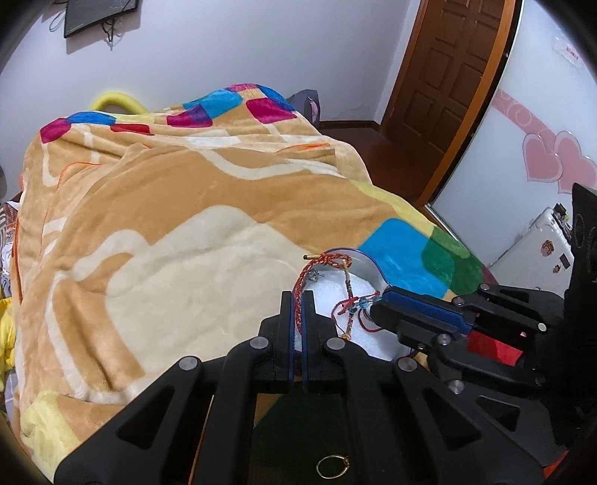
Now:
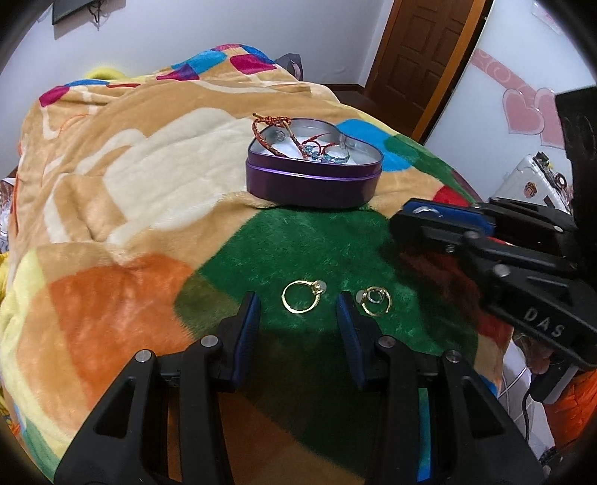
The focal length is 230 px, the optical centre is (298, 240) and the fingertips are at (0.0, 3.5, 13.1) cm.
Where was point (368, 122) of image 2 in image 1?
[403, 220]
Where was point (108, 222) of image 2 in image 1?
[123, 370]
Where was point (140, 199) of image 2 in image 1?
[155, 344]
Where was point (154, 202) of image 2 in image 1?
[172, 353]
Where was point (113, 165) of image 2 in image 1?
[115, 279]
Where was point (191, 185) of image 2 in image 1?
[212, 337]
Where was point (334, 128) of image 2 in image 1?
[376, 266]
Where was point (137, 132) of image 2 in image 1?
[137, 236]
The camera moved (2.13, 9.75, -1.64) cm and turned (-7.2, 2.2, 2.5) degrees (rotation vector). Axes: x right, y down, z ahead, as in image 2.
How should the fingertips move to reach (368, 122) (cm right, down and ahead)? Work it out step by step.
Match in image 1: (403, 220)
Lens distortion: too large to triangulate
Depth: about 26.9 cm
Right of the camera: about 9.3 cm
Down from the camera: about -15.7 cm
Offset = (right, down, depth) - fingertips = (9.3, -15.7, 26.9) - (0.0, 3.5, 13.1) = (9.3, -19.2, 13.8) cm
Would the fingertips close on that exact spot? no
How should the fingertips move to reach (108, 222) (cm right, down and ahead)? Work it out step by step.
Match in image 1: (123, 370)
Lens distortion: too large to triangulate
Depth: about 13.2 cm
Right of the camera: about -14.8 cm
Down from the camera: about -1.4 cm
Offset = (right, down, depth) - fingertips = (-14.8, -1.4, 13.2) - (0.0, 3.5, 13.1) = (-14.8, -4.9, 0.1) cm
Would the fingertips close on that exact spot? no
